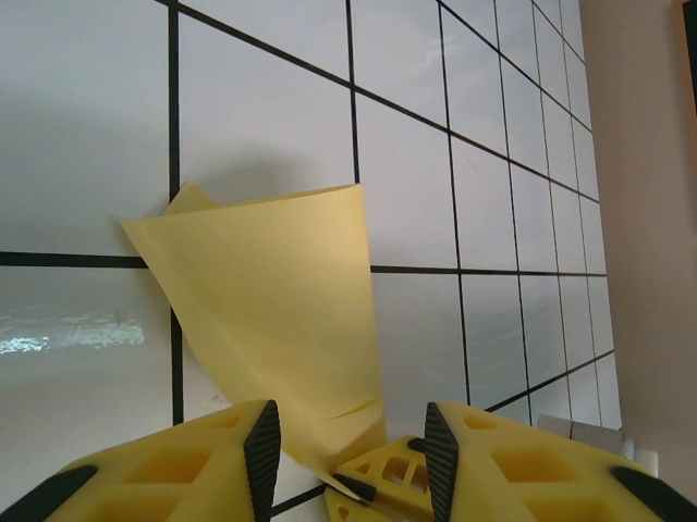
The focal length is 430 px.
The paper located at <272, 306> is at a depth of 0.169 metres.
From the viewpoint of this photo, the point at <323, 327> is 0.182 metres away.
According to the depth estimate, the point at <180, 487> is 0.059 metres from the camera.
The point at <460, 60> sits 0.330 metres from the camera.
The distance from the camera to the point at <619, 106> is 0.634 metres.
